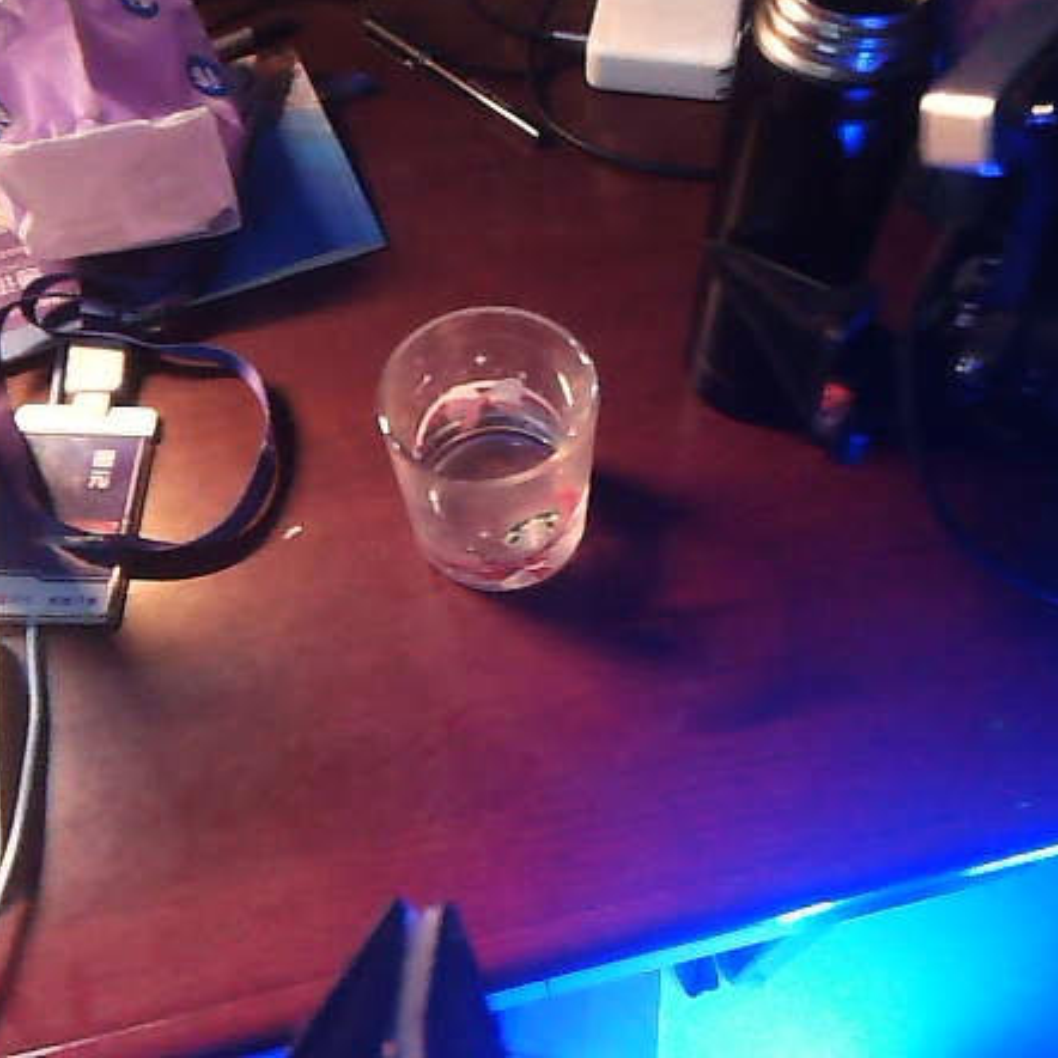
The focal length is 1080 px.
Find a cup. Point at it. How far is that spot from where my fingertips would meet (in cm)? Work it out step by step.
Where the fingertips would meet: pixel (419, 922), depth ≈ 9.5 cm
Cup: pixel (487, 388), depth ≈ 42.6 cm
Forward = object depth − fingertip depth = 42.6 − 9.5 = 33.1 cm
Right of the fingertips ≈ -0.6 cm
Down from the fingertips ≈ -7.6 cm
Straight-line distance = √(forward² + right² + down²) = √(33.1² + (-0.6)² + (-7.6)²) = 34.0 cm
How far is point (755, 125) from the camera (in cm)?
36.2
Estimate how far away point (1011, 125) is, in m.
0.305
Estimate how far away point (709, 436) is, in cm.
47.8
